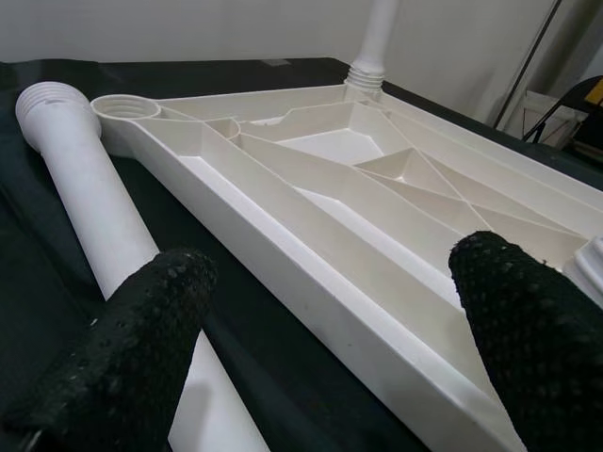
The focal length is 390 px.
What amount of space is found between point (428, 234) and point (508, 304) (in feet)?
0.629

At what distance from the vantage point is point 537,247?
300 millimetres

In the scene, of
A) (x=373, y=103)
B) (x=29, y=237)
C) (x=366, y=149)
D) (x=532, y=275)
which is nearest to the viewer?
(x=532, y=275)

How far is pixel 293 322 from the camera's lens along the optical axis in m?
0.206

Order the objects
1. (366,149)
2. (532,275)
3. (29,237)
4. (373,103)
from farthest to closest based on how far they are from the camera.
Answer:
(373,103) > (366,149) > (29,237) > (532,275)

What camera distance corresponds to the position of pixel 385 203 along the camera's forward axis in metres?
0.282

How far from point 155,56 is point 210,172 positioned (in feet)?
0.947

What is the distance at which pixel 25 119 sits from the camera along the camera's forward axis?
0.252 m

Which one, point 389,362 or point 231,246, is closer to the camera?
point 389,362

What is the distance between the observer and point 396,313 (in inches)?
8.19

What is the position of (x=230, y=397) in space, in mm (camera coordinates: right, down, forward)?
(-29, 67, 149)

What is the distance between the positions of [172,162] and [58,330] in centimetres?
12.0

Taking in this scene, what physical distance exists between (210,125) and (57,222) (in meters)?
0.132

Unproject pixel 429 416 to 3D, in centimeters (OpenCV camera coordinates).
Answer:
(5.3, 8.2, 16.2)

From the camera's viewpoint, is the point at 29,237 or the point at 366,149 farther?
the point at 366,149

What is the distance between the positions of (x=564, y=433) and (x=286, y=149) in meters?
0.267

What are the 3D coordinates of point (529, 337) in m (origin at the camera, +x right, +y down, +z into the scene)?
(0.041, 0.021, 0.070)

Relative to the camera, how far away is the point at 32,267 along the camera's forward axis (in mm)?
197

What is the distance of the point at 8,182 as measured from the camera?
241 mm

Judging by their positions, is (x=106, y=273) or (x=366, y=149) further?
(x=366, y=149)

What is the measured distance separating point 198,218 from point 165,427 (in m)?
0.186

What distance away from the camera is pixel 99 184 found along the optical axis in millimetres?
216

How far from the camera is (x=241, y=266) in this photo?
229 mm
